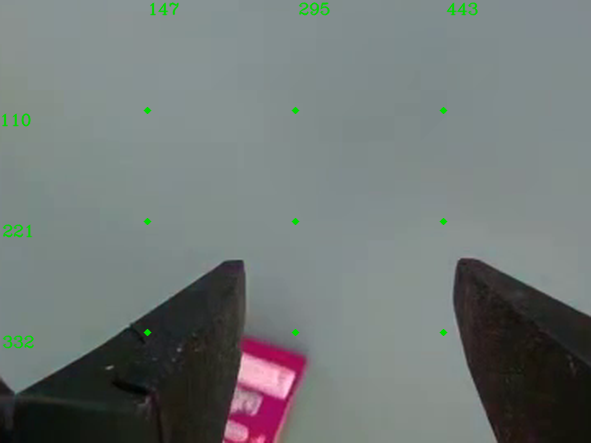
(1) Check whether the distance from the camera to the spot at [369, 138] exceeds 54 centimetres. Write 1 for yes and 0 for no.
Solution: 0
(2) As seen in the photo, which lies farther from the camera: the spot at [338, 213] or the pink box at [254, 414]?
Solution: the spot at [338, 213]
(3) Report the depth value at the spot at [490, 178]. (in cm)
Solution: approximately 25 centimetres
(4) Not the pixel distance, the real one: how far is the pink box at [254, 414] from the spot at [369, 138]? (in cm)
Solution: approximately 13 centimetres
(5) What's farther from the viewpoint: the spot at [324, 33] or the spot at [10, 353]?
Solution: the spot at [10, 353]
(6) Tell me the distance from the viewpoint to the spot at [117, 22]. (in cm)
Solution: approximately 26 centimetres
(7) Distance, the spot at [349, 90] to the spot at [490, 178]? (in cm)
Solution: approximately 8 centimetres
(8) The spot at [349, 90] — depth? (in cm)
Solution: approximately 25 centimetres
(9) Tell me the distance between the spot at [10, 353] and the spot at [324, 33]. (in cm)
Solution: approximately 27 centimetres
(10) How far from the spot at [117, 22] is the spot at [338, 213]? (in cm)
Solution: approximately 14 centimetres
